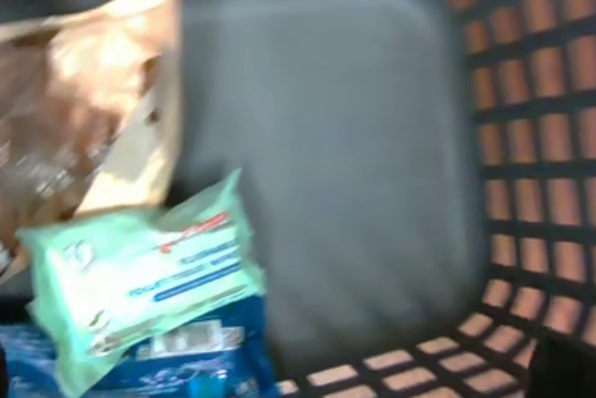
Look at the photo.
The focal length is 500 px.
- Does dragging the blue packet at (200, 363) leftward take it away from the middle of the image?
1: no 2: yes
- 2: yes
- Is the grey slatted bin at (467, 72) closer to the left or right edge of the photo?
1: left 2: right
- 2: right
